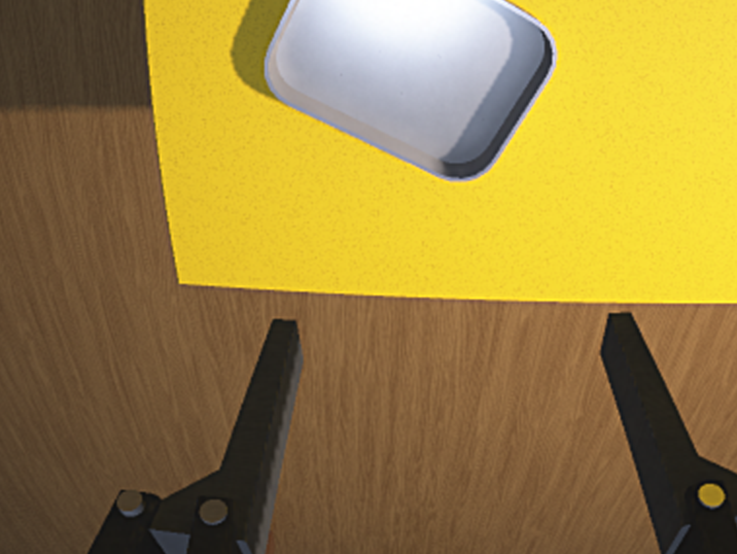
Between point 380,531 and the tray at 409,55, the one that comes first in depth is the tray at 409,55.
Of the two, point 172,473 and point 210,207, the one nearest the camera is point 210,207.
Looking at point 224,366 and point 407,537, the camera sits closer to point 224,366.
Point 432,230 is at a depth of 44.2 cm.
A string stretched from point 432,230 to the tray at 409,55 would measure 13.3 cm.
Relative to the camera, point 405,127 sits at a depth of 39.4 cm.
